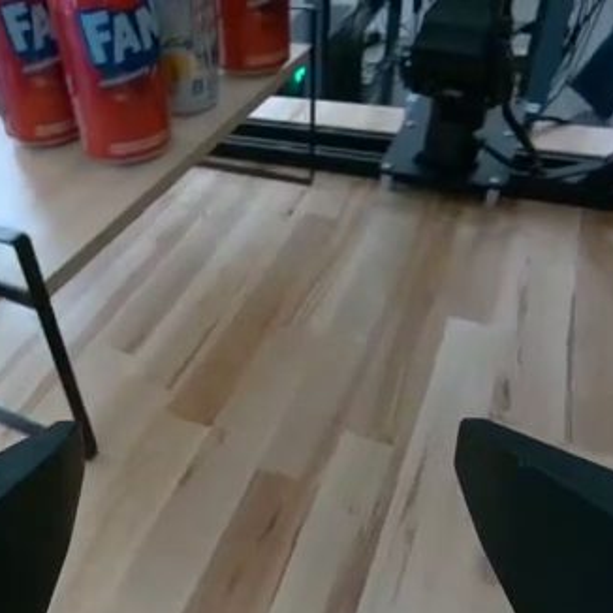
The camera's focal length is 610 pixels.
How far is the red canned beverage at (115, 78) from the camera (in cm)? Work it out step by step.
Physical size ≈ 6.1 cm
Edges: (69, 84), (163, 72)
Size in pixels = sqrt((163 - 69)^2 + (84 - 72)^2) = 95 px
Depth = focal length * physical size / size in pixels = 610 * 6.1 / 95 = 39.2 cm
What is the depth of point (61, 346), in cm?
36.0
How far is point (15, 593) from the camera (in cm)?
8.0
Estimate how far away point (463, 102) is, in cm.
59.1
